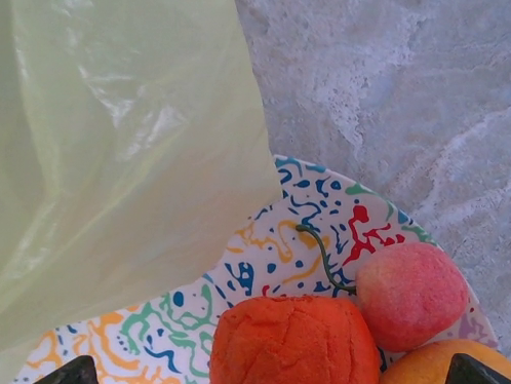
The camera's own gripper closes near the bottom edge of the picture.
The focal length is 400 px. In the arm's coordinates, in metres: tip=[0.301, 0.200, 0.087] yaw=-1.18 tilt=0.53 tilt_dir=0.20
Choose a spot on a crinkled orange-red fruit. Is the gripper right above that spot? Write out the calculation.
Crinkled orange-red fruit: at (291, 378)
Going straight down, the gripper lands at: (263, 354)
Offset right in the image ≈ 0.008 m
Offset up in the image ≈ -0.007 m
Image right, in the arm's axes = (cos(yaw), sin(yaw)) = (cos(-1.18), sin(-1.18)) = (0.381, -0.925)
Image up, in the arm's axes = (-sin(yaw), cos(yaw)) = (0.925, 0.381)
Move = offset right * image right + offset up * image up = 0.008 * (0.381, -0.925) + (-0.007) * (0.925, 0.381) = (-0.003, -0.010) m
Target = tip + move = (0.301, 0.200) + (-0.003, -0.010) = (0.298, 0.190) m
Distance to move = sqrt((-0.003)^2 + (-0.010)^2) = 0.010 m
Lined up (within 0.02 m)? 0.010 < 0.02, so yes
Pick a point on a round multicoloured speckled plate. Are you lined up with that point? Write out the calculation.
Round multicoloured speckled plate: at (241, 262)
Going straight down, the gripper lands at: (263, 354)
Offset right in the image ≈ -0.004 m
Offset up in the image ≈ 0.027 m
Image right, in the arm's axes = (cos(yaw), sin(yaw)) = (cos(-1.18), sin(-1.18)) = (0.381, -0.925)
Image up, in the arm's axes = (-sin(yaw), cos(yaw)) = (0.925, 0.381)
Move = offset right * image right + offset up * image up = -0.004 * (0.381, -0.925) + 0.027 * (0.925, 0.381) = (0.023, 0.014) m
Target = tip + move = (0.301, 0.200) + (0.023, 0.014) = (0.324, 0.214) m
Distance to move = sqrt(0.023^2 + 0.014^2) = 0.027 m
Lined up (within 0.02 m)? 0.027 >= 0.02, so no
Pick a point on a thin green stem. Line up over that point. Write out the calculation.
Thin green stem: at (325, 260)
Going straight down, the gripper lands at: (263, 354)
Offset right in the image ≈ 0.032 m
Offset up in the image ≈ 0.027 m
Image right, in the arm's axes = (cos(yaw), sin(yaw)) = (cos(-1.18), sin(-1.18)) = (0.381, -0.925)
Image up, in the arm's axes = (-sin(yaw), cos(yaw)) = (0.925, 0.381)
Move = offset right * image right + offset up * image up = 0.032 * (0.381, -0.925) + 0.027 * (0.925, 0.381) = (0.037, -0.019) m
Target = tip + move = (0.301, 0.200) + (0.037, -0.019) = (0.338, 0.181) m
Distance to move = sqrt(0.037^2 + (-0.019)^2) = 0.042 m
Lined up before the move (within 0.02 m)? 0.042 >= 0.02, so no
